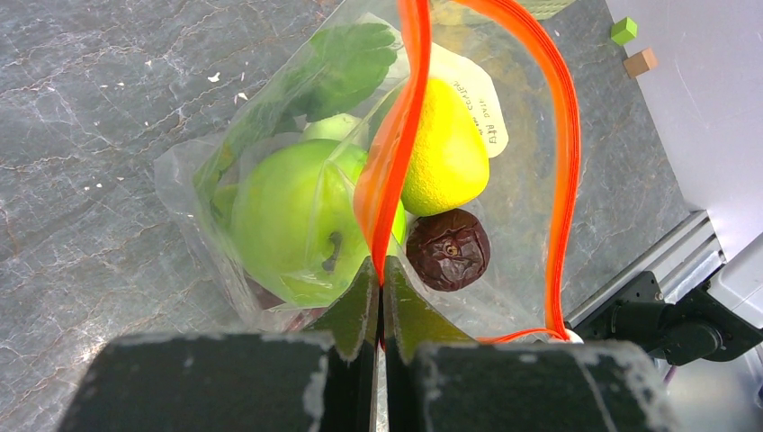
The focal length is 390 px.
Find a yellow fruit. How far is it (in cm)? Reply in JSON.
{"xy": [449, 168], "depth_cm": 20.0}
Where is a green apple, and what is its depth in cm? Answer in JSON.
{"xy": [295, 229], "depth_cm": 16.5}
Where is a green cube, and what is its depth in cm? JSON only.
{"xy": [623, 33], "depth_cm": 57.6}
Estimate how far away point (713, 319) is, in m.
0.367
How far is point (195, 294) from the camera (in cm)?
28.4
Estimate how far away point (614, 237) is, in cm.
51.5
